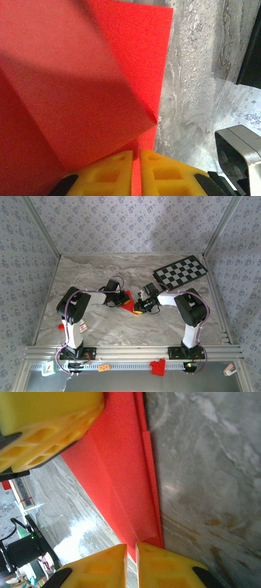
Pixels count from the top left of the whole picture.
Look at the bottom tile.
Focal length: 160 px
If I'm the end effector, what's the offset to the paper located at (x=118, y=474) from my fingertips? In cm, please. left 0.8 cm, up 4.4 cm, forward 1.0 cm
